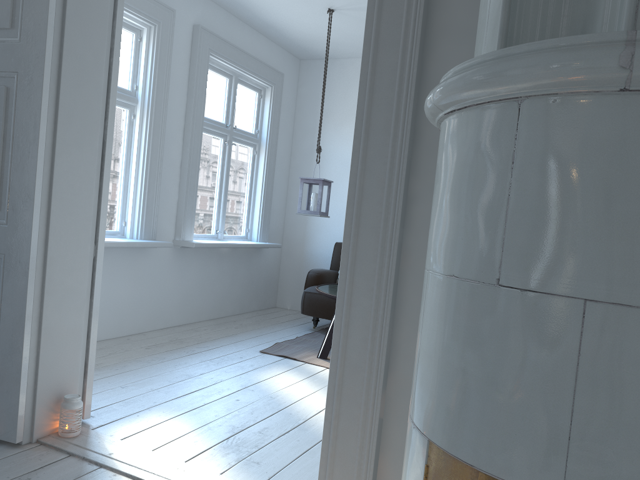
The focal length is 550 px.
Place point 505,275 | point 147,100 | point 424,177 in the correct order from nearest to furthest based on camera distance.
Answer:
1. point 505,275
2. point 424,177
3. point 147,100

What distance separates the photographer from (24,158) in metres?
2.17

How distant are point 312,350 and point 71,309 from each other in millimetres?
2283

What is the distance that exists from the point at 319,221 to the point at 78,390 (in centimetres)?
392

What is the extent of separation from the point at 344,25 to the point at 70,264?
11.9 ft

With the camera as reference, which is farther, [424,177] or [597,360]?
[424,177]

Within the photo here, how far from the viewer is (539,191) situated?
89 cm

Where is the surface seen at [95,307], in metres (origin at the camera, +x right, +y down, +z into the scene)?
(-1.01, 0.26, 2.50)

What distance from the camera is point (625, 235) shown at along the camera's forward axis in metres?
0.82

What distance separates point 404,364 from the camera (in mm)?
1619

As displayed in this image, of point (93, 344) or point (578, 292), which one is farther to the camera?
point (93, 344)

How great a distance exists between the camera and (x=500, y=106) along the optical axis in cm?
95

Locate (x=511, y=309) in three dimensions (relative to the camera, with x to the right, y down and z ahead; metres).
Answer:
(0.31, 0.10, 0.91)

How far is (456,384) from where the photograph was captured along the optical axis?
3.27ft

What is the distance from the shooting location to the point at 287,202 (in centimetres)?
631

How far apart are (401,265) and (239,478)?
1.14 metres

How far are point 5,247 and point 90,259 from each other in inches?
13.8

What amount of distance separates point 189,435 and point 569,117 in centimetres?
219

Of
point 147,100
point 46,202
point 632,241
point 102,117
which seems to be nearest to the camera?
point 632,241

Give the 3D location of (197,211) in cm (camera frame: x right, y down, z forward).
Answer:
(-111, -35, 502)

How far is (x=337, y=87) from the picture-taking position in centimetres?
604

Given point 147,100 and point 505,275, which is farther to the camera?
point 147,100

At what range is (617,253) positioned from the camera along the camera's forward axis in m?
0.82
